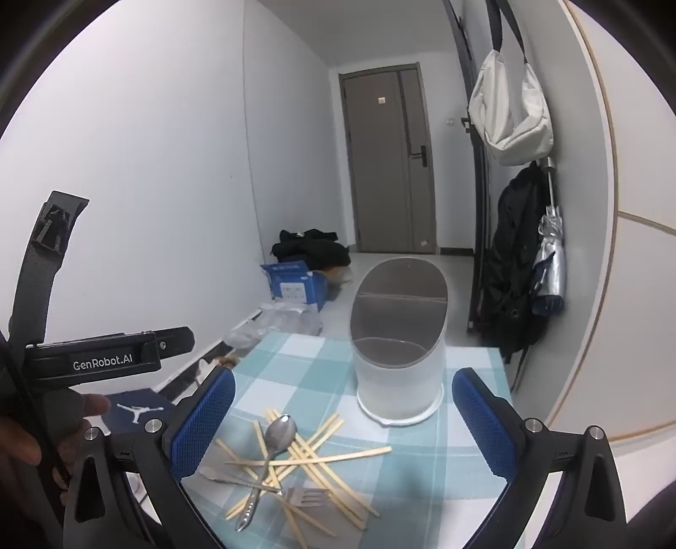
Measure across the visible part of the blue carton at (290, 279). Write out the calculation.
Real span ≈ 37.6 cm
Edge pixels: (267, 273), (327, 290)
Apparent span = sqrt((327 - 267)^2 + (290 - 273)^2) = 62 px
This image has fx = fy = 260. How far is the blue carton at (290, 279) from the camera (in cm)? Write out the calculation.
Distance from the camera = focal length * real span / apparent span = 260 * 37.6 / 62 = 157.7 cm
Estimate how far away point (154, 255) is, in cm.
80.6
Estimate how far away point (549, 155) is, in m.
0.379
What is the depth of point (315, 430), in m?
0.293
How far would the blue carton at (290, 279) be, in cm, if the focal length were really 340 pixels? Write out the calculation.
Distance from the camera = focal length * real span / apparent span = 340 * 37.6 / 62 = 206.2 cm
